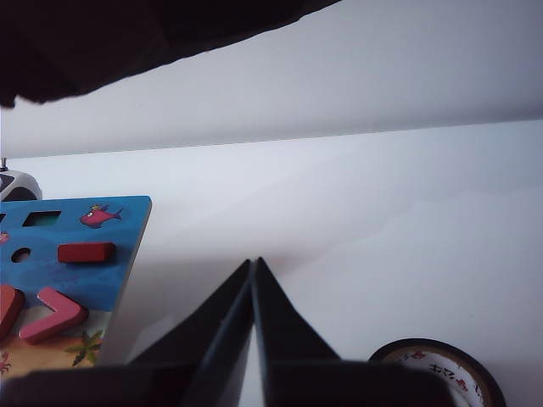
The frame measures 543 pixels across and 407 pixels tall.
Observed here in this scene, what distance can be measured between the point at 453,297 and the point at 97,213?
0.253 meters

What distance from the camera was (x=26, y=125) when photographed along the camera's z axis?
0.584m

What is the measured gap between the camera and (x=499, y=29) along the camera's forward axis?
0.493m

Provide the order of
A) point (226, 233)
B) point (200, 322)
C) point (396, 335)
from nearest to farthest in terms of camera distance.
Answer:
point (200, 322) < point (396, 335) < point (226, 233)

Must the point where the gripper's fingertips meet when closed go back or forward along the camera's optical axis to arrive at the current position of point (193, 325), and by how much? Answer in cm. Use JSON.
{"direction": "back", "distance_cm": 4.1}

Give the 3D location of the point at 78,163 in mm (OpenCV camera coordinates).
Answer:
(-288, -58, 563)

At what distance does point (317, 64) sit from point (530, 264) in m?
0.365

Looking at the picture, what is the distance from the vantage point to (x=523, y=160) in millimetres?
415

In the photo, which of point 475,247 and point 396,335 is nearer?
point 396,335

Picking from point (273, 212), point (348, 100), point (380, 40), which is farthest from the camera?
point (348, 100)

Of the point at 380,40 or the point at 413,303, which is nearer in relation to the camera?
the point at 413,303

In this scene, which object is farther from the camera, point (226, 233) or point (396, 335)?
point (226, 233)

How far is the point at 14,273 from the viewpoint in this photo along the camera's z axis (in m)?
0.248

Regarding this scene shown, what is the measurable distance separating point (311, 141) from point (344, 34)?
0.471 feet

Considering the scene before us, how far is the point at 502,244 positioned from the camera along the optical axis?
29.6 cm

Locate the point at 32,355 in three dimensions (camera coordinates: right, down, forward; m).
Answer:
(-0.132, 0.083, 0.209)

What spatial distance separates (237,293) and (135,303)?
19.8cm

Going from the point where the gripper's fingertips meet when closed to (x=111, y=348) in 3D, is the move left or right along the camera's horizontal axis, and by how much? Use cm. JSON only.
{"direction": "left", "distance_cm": 9.6}

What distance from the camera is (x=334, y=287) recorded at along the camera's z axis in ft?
0.896

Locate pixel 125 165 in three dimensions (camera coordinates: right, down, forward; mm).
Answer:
(-207, -51, 529)

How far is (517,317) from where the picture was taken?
0.233 m

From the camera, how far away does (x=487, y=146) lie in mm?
457

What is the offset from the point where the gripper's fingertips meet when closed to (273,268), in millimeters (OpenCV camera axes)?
(6, 27, 162)

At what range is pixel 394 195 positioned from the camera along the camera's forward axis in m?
0.380

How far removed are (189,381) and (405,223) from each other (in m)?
0.291

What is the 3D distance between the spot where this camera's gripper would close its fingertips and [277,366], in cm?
7.5

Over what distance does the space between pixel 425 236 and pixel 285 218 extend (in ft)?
0.406
